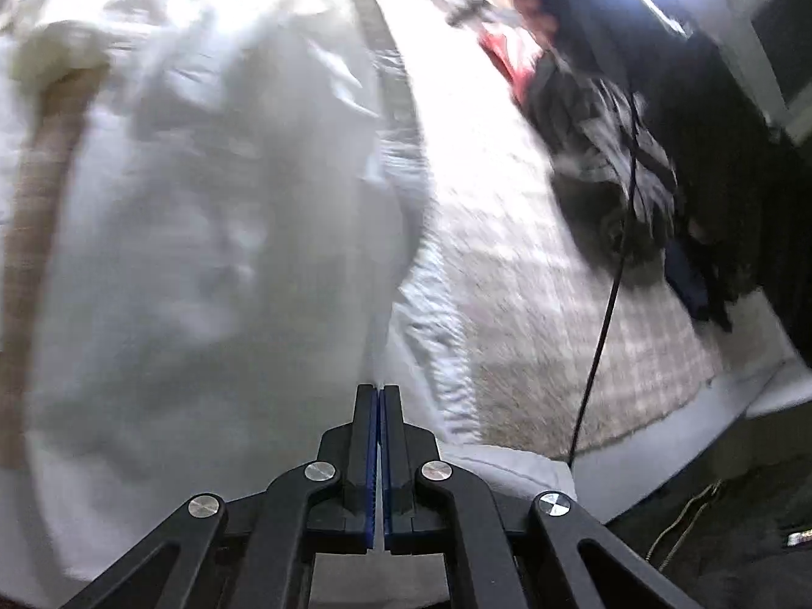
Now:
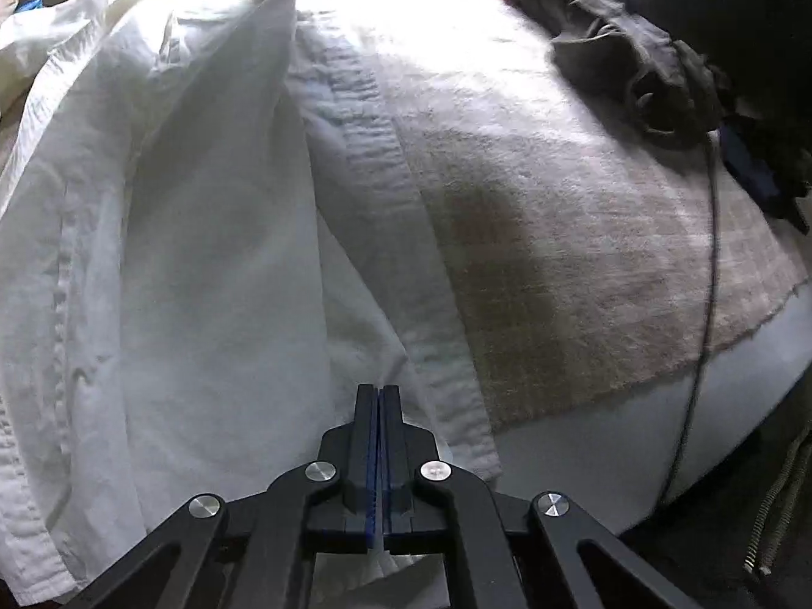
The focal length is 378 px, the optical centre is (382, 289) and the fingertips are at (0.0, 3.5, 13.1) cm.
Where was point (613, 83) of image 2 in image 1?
[593, 212]
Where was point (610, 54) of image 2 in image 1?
[598, 188]
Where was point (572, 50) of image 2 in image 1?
[570, 178]
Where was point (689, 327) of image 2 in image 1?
[616, 413]
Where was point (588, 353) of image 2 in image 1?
[546, 428]
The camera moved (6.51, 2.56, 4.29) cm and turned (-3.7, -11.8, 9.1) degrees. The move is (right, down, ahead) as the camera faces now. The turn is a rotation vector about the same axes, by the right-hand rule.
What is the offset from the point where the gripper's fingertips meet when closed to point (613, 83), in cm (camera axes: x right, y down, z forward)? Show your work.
Match in image 1: (593, 212)
Lens distortion: too large to triangulate
Depth by eye ≈ 20.1 cm
Right of the camera ≈ 16.4 cm
Down from the camera ≈ -14.6 cm
From the fingertips = (right, down, depth) - fingertips = (16.4, -14.6, 20.1) - (0.0, 3.5, 13.1) = (16.4, -18.1, 7.0) cm
Would the fingertips close on that exact spot? no
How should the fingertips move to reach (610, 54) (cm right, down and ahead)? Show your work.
Match in image 1: (598, 188)
Lens distortion: too large to triangulate
Depth by eye ≈ 19.0 cm
Right of the camera ≈ 15.9 cm
Down from the camera ≈ -16.5 cm
From the fingertips = (right, down, depth) - fingertips = (15.9, -16.5, 19.0) - (0.0, 3.5, 13.1) = (15.9, -20.0, 5.9) cm
Would the fingertips close on that exact spot? no
